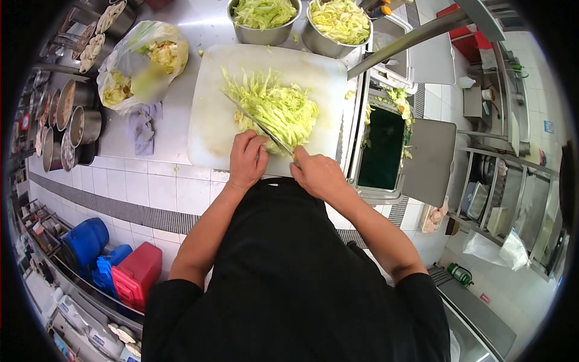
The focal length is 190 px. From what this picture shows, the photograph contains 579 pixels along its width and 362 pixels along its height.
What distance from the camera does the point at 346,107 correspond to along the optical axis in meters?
0.474

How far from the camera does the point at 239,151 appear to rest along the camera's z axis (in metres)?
0.380

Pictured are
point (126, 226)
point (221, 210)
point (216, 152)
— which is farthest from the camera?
point (126, 226)

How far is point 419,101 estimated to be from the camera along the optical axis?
1390 millimetres

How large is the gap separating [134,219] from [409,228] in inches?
109.72

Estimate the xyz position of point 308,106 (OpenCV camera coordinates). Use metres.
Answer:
(0.044, -0.196, 0.424)

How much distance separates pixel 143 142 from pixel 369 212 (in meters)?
0.599

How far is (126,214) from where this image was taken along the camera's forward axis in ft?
3.983

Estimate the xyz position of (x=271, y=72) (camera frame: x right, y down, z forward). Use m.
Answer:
(-0.048, -0.285, 0.397)

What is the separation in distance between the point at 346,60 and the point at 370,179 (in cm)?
68.6

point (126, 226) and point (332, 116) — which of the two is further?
point (126, 226)

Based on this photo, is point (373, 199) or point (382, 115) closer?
point (373, 199)

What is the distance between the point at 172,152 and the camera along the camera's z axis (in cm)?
44.5

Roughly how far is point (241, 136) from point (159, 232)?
59.08 inches

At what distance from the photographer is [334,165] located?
37.4cm

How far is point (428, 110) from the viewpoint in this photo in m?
1.428

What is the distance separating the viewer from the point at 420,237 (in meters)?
1.934

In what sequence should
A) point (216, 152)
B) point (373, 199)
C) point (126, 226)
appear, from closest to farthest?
point (216, 152)
point (373, 199)
point (126, 226)

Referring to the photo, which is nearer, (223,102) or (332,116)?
(223,102)

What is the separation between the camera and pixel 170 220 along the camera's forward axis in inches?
52.03

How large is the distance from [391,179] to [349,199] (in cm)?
60.6

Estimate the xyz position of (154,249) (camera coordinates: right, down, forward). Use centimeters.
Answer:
(-126.9, 57.8, 131.7)

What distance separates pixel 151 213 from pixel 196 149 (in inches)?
53.22
